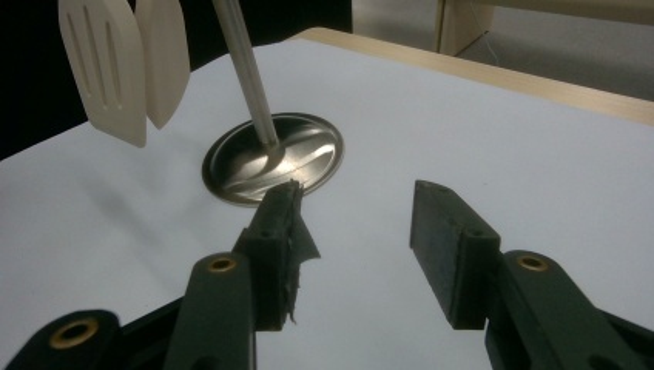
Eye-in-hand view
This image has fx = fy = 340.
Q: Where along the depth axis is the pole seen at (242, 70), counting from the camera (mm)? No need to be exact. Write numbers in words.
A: Two hundred seventy-four millimetres.
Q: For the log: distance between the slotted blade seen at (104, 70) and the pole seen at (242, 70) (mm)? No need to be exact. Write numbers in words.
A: One hundred two millimetres.
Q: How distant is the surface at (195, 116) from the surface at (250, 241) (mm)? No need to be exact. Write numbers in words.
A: Three hundred eighty-three millimetres.
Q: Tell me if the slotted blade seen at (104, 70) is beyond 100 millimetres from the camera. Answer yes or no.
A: Yes.
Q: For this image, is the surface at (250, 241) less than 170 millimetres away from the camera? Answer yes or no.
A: Yes.
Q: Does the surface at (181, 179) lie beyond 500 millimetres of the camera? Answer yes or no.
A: No.
